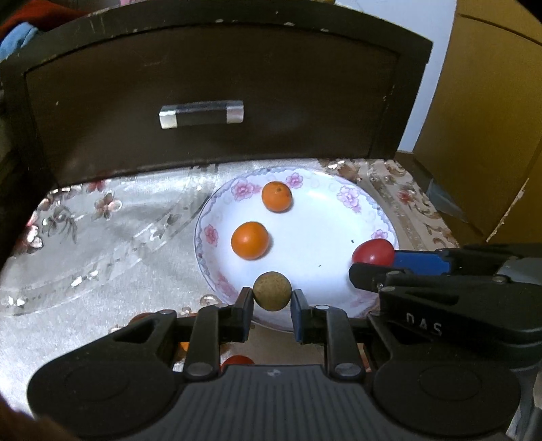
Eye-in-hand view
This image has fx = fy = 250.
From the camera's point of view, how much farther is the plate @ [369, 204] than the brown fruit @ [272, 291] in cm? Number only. 10.0
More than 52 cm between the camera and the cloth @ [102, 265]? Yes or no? no
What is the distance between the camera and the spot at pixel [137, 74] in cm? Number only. 19.3
